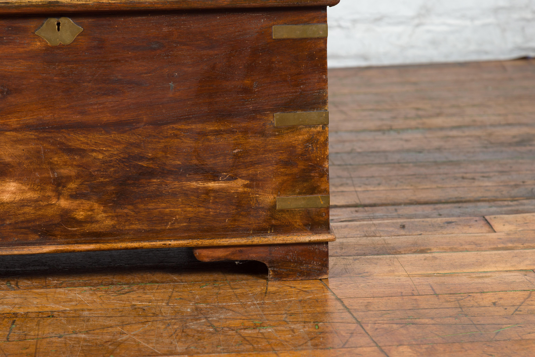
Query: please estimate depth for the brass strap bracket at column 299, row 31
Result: 1.18 m
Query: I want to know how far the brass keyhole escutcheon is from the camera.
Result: 1.16 m
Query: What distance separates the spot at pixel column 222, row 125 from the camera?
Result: 1.21 m
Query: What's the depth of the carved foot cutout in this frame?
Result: 1.28 m
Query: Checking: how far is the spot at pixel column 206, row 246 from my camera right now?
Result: 1.27 m
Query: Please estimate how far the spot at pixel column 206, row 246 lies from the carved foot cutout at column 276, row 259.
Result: 0.11 m
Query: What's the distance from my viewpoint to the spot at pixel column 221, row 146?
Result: 1.22 m
